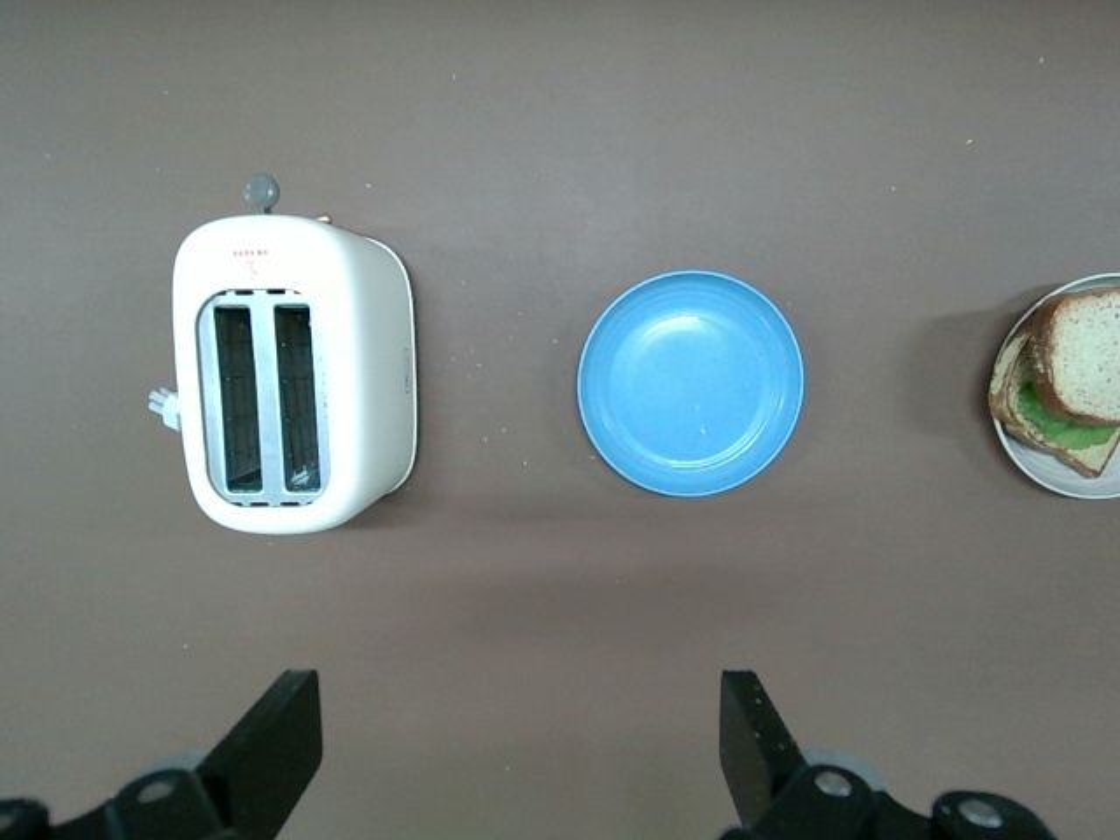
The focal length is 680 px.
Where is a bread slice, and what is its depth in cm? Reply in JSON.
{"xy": [1075, 328], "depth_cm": 53.0}
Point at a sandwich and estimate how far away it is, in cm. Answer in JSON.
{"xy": [1056, 377], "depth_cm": 53.1}
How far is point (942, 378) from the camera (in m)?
0.616
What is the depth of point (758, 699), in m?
0.133
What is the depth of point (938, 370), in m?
0.615
